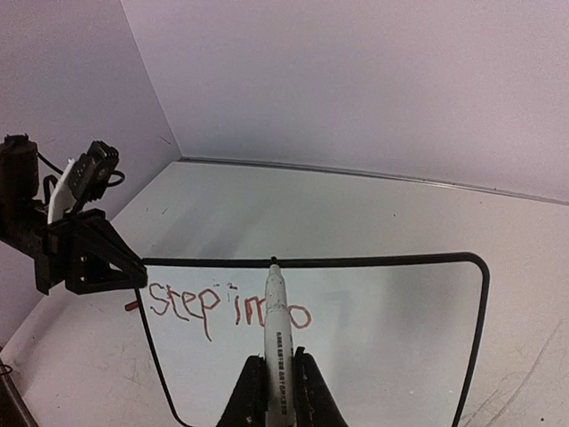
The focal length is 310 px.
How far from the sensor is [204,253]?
1.787 ft

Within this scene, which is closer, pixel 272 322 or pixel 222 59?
pixel 272 322

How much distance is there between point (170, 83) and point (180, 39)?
146 mm

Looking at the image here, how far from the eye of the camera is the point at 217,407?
267 mm

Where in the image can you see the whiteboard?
[391, 338]

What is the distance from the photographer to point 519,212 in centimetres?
43.1

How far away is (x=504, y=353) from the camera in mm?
279

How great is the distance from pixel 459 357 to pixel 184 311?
0.780ft

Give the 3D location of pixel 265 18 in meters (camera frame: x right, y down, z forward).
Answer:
(-0.022, -0.371, 0.499)

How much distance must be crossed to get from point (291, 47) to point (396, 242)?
0.401 m

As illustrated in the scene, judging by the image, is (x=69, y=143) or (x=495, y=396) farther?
(x=69, y=143)

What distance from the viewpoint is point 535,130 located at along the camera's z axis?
384mm

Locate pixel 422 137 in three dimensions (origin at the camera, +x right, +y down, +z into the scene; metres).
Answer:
(0.275, -0.144, 0.521)

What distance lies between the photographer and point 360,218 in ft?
1.708

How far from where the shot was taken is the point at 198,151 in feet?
2.881

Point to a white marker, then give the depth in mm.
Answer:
[276, 334], 97 mm

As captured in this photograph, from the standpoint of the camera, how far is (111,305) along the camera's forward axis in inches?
19.31

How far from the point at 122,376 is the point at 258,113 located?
1.939ft

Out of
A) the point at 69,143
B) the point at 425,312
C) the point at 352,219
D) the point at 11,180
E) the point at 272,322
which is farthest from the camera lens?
the point at 69,143
